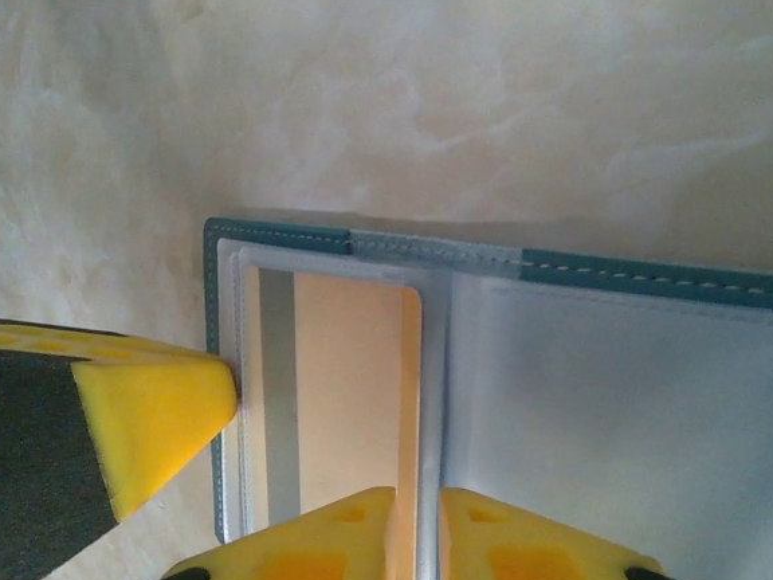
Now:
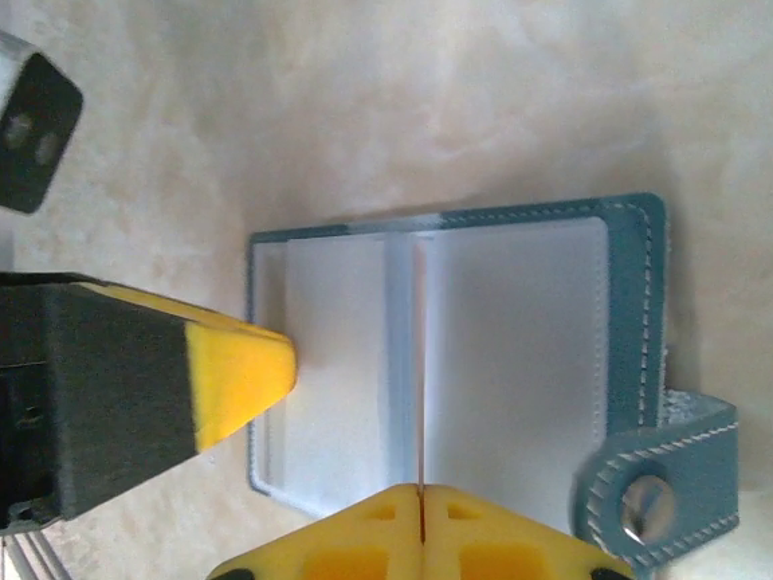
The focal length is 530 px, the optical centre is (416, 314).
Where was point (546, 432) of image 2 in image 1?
hidden
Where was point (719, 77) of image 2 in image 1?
out of view
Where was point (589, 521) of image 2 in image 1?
moved
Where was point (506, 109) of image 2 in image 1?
[527, 77]
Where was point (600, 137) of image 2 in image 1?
[688, 126]
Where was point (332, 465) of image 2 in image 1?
hidden
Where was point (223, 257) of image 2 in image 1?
[141, 265]
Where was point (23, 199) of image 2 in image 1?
out of view
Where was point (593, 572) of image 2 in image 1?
on the gripper
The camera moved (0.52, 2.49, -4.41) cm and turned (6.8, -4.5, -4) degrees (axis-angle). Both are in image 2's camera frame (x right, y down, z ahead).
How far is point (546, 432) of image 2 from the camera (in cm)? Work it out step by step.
Match in image 1: hidden, so can't triangulate
Estimated depth ≈ 12.3 cm
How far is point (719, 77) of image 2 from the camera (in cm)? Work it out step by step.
Match in image 1: out of view, so can't triangulate
Estimated depth ≈ 10.3 cm
